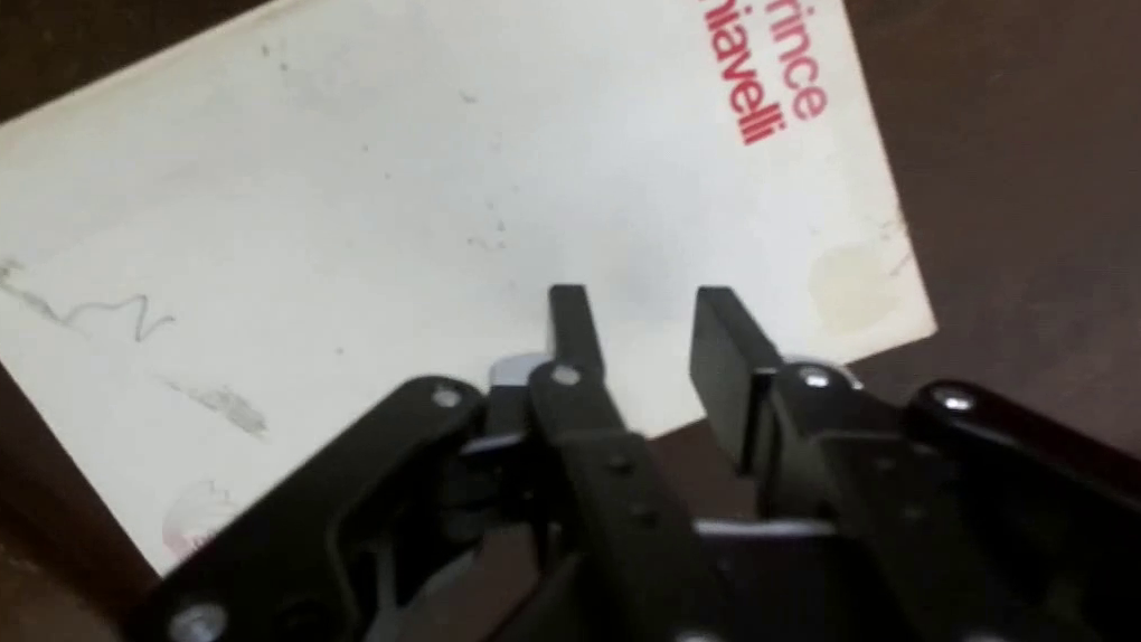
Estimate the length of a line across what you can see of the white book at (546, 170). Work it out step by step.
Actual span ≈ 19.6 cm
Edges: (7, 369), (855, 57)
Apparent span = √((855 - 7)² + (369 - 57)²) = 904 px
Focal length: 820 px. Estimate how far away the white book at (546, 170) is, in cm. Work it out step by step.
Distance = focal length · actual span / apparent span = 820 · 19.6 / 904 = 17.8 cm
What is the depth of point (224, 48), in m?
0.162
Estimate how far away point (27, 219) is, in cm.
16.9
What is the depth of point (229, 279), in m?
0.178
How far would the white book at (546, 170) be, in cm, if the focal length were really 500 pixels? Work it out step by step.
Distance = focal length · actual span / apparent span = 500 · 19.6 / 904 = 10.8 cm
